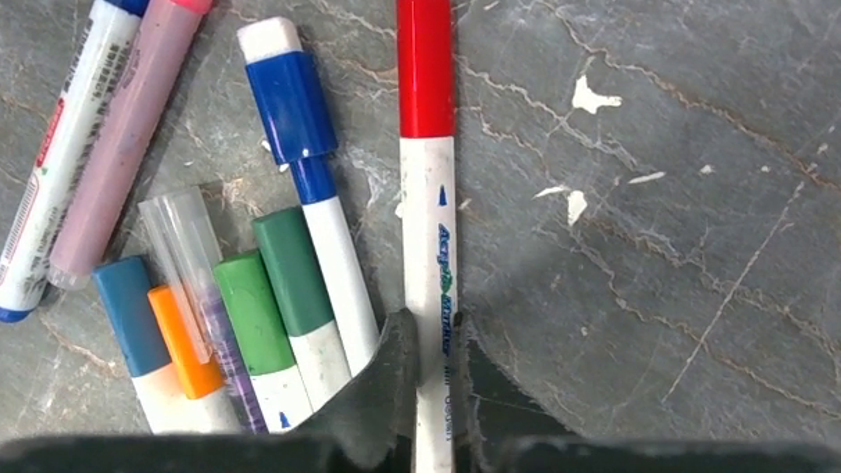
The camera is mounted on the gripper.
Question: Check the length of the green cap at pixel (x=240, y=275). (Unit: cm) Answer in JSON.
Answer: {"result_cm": 3.1}

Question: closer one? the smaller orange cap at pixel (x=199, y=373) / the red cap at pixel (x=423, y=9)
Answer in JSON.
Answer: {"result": "red cap"}

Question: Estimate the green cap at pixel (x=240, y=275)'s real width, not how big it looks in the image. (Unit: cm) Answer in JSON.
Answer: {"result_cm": 1.2}

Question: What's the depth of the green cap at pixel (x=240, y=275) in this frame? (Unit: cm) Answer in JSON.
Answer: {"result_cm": 14.7}

